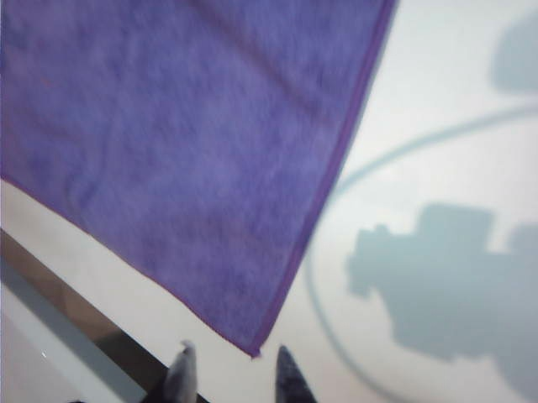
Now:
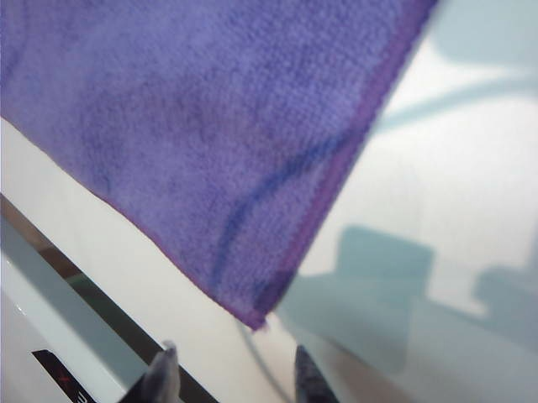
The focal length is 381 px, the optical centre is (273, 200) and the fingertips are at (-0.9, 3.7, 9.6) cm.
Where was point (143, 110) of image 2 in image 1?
[185, 224]
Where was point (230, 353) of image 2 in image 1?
[236, 376]
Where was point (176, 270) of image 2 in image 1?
[199, 322]
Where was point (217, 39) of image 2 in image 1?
[231, 194]
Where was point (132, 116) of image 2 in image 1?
[177, 227]
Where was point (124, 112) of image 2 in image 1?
[173, 224]
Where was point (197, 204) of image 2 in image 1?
[216, 277]
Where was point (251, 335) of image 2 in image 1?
[250, 361]
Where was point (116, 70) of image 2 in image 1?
[170, 201]
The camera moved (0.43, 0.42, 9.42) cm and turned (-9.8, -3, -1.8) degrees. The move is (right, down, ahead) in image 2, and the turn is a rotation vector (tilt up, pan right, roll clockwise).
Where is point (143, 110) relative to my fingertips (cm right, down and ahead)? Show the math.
Same point in image 1: (185, 224)
Lens distortion: small
Corrected for the turn = (185, 224) rotated by (9.8, 3, 1.8) degrees = (206, 156)
Disparity in x = 206 - 143 = 63 px
Pixels from centre = 206 - 273 = -67 px
Depth = (focal length * move right - pixels from centre * move ahead) / disparity = (381 * 0.43 - (-67) * 9.42) / 63 = (163.83 - (-631.14)) / 63 = 794.97 / 63 = 12.6 cm
Right of the camera = (x - centre x) * depth / focal length = (143 - 273) * 12.6 / 381 = -4.3 cm
Down from the camera = (y - centre y) * depth / focal length = (110 - 200) * 12.6 / 381 = -3.0 cm
From the fingertips = (right, down, depth) - fingertips = (-4.3, -3.0, 12.6) - (-0.9, 3.7, 9.6) = (-3.4, -6.7, 3.0) cm
Between the fingers? no
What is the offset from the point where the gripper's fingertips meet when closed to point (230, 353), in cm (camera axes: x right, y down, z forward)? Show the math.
Same point in image 1: (236, 376)
Lens distortion: small
Corrected for the turn = (236, 376) rotated by (9.8, 3, 1.8) degrees = (254, 301)
Disparity in y = 301 - 353 = -52 px
Pixels from centre = 301 - 200 = 101 px
Depth = (focal length * move down - pixels from centre * move ahead) / disparity = (381 * 0.42 - 101 * 9.42) / (-52) = (160.02 - 951.42) / (-52) = -791.4 / (-52) = 15.2 cm
Right of the camera = (x - centre x) * depth / focal length = (230 - 273) * 15.2 / 381 = -1.7 cm
Down from the camera = (y - centre y) * depth / focal length = (353 - 200) * 15.2 / 381 = 6.1 cm
From the fingertips = (right, down, depth) - fingertips = (-1.7, 6.1, 15.2) - (-0.9, 3.7, 9.6) = (-0.8, 2.4, 5.6) cm
Between the fingers? no
